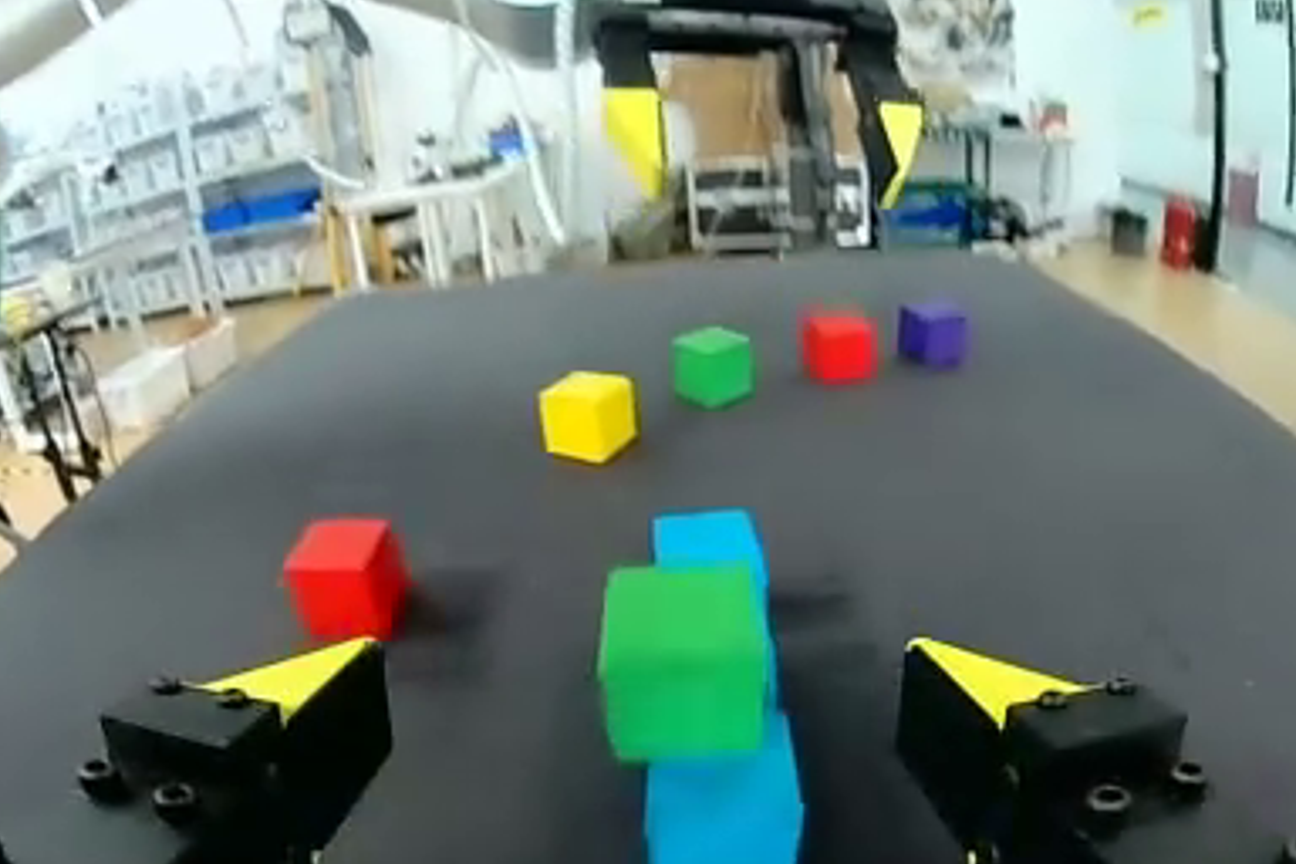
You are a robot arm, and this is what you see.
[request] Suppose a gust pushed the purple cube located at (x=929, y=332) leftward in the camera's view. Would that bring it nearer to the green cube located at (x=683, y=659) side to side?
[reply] yes
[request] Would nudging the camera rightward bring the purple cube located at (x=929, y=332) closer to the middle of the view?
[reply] yes
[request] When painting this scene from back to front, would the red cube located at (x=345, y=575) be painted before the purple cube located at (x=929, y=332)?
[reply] no
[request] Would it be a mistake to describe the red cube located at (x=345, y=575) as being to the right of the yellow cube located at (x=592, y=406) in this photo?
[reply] yes
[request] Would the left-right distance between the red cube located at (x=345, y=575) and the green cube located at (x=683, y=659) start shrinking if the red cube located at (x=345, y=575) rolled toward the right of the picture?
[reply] yes
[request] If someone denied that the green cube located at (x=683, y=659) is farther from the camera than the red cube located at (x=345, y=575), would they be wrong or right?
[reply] right
